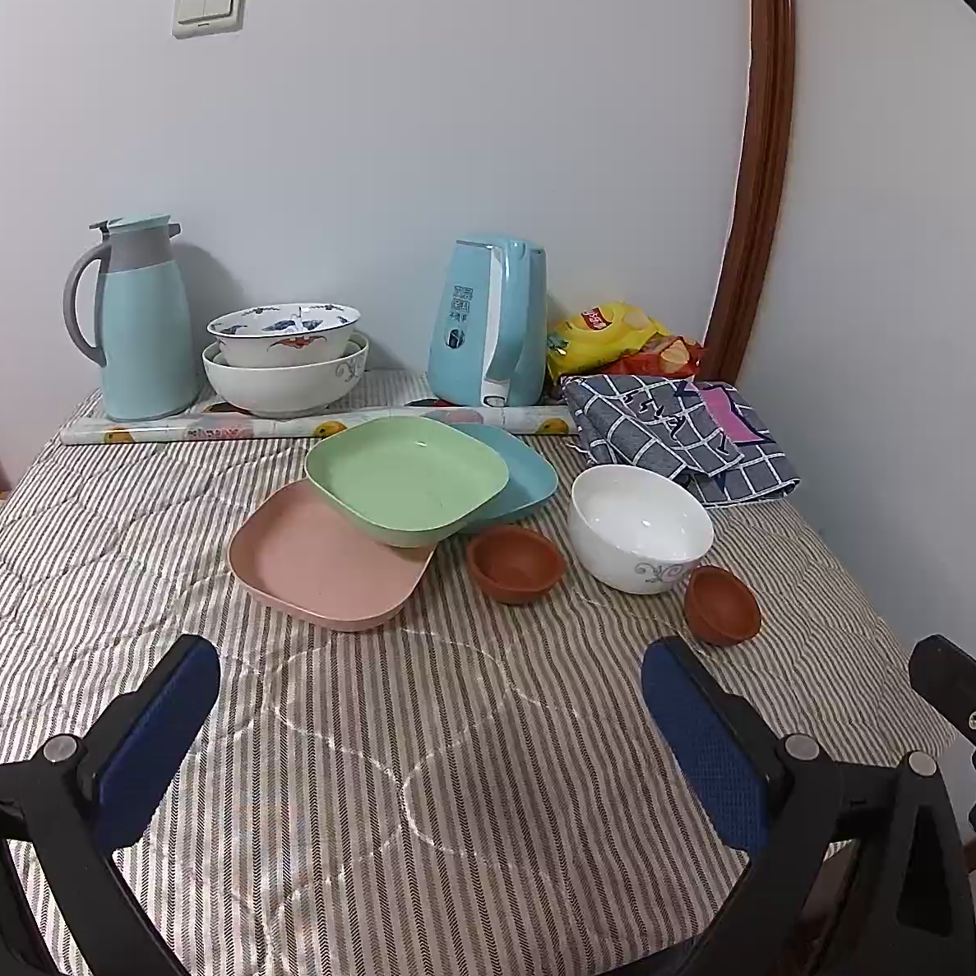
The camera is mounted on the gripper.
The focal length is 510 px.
Input: Tell me how far it is between the blue kettle at (488,345) and the light green plate at (409,478). No need to be exact.
Output: 0.21 m
Input: How far does the camera sit from the light green plate at (409,478)? No need to be exact.
Output: 0.42 m
Input: Find the distance between the blue kettle at (488,345) and the camera. No need to be exact.
Output: 0.53 m
Input: Teleop here, how wide is the blue kettle at (488,345) so I can set the jaws? No need to be exact.
Output: 0.13 m
